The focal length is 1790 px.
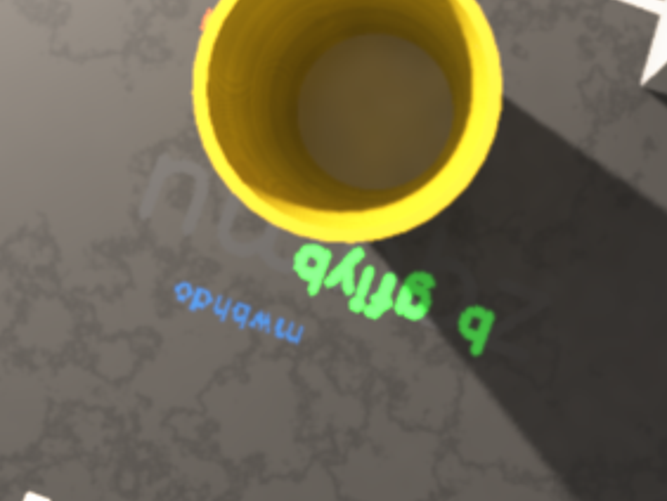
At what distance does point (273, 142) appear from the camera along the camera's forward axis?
0.487m

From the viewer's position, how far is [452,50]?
0.479 metres

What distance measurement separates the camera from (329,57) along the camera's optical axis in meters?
0.524

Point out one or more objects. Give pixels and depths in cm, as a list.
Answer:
- cup (346, 88): 52.4 cm

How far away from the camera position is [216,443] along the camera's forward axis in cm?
53.4

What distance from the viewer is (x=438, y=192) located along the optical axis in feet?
1.417

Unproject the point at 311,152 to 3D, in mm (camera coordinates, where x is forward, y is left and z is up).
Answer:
(525, 7, 29)

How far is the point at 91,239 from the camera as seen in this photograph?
0.536m

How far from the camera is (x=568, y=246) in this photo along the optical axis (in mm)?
523

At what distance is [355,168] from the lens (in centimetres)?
52.4

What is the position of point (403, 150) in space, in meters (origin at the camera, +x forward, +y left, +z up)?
(0.523, -0.020, 0.029)
